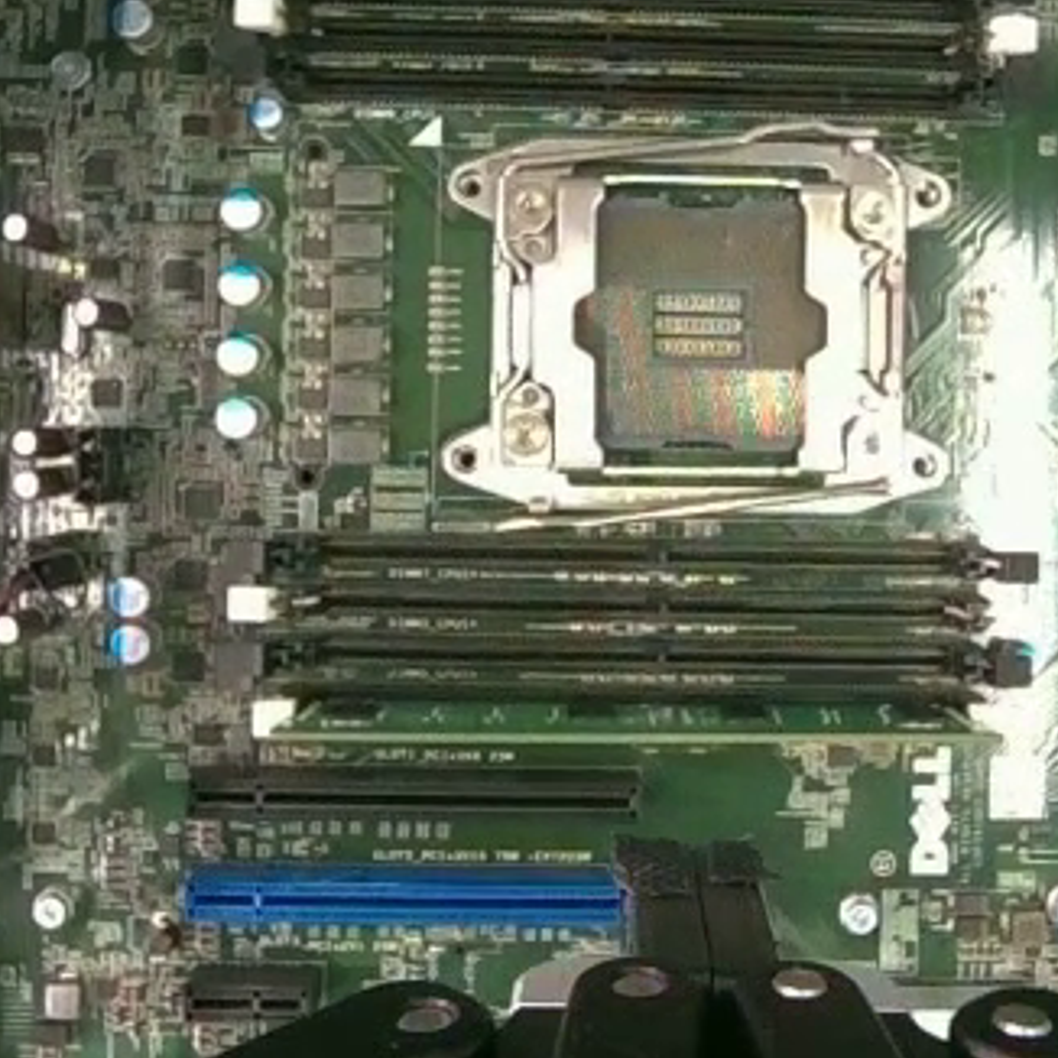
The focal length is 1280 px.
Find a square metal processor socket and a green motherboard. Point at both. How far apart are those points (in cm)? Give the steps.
Square metal processor socket: at (702, 290), depth ~ 26.5 cm
Green motherboard: at (527, 232), depth ~ 26.2 cm
Offset across the image ~ 3.8 cm
Depth offset = 26.5 - 26.2 = 0.3 cm
Distance = sqrt(offset across the image**2 + depth offset**2) = sqrt(3.8**2 + 0.3**2) = 3.8 cm
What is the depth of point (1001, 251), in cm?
27.0
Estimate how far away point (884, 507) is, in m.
0.268
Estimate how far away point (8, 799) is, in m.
0.263
